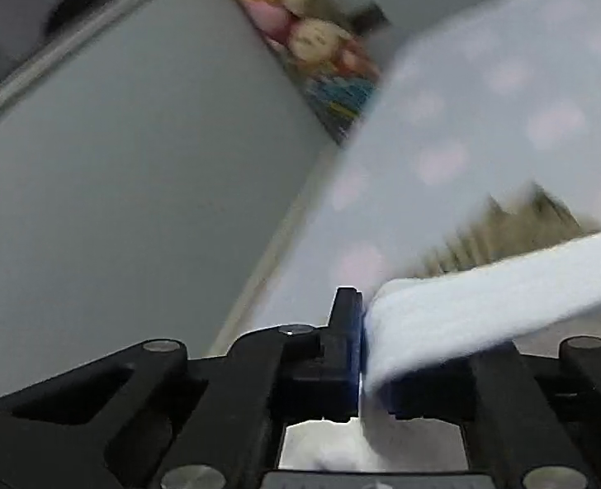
Question: I'd like the distance from the camera to point column 71, row 133. No need to be exact.
Answer: 1.4 metres

Question: How far away does point column 499, row 177 sit from the point where this was shot? No need to be exact.
Answer: 0.6 metres

Question: quick check: point column 84, row 54 or point column 490, row 420 closer to cam?
Answer: point column 490, row 420

Question: Taking depth into account, what's the distance between point column 40, row 150 and point column 84, row 54? No need to be exact.
Answer: 0.3 metres

Question: in the picture how much farther away point column 40, row 150 is than point column 564, row 231
No need to be exact.
Answer: 0.9 metres

